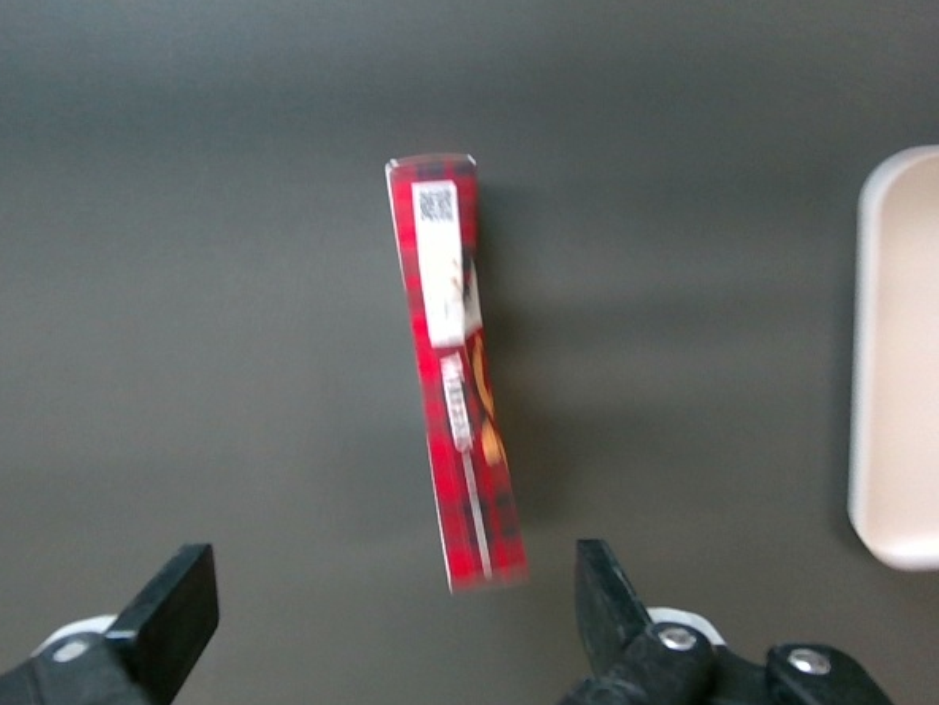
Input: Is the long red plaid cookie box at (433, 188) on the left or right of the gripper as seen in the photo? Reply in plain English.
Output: Hmm, right.
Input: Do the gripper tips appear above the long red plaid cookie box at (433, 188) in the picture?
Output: No.
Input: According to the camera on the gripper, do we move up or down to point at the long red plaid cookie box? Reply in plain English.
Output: Direction: up.
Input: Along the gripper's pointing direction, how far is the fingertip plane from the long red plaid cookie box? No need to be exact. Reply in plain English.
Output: It's 14 cm.
